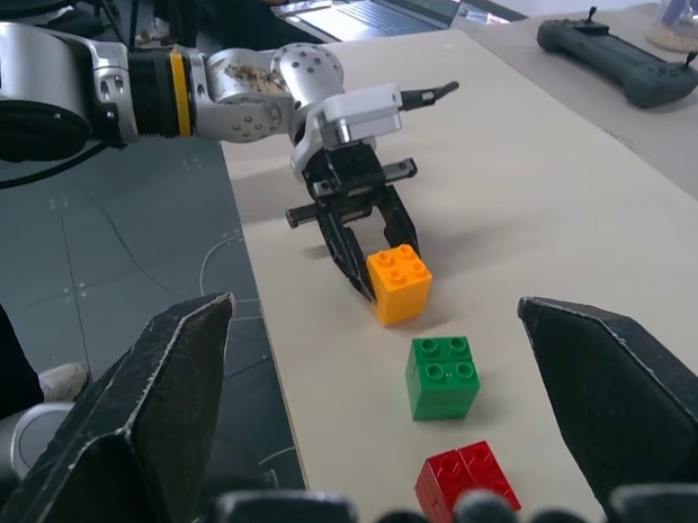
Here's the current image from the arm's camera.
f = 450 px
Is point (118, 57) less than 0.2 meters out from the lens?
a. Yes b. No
b
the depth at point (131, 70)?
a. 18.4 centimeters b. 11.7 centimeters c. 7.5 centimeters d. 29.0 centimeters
d
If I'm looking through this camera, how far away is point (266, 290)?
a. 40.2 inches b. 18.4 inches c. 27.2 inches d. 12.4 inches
d
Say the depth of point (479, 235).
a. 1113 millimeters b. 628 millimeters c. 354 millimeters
c
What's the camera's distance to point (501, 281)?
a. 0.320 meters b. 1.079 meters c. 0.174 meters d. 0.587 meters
a
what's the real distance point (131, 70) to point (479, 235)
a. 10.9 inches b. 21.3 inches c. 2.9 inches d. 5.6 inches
a
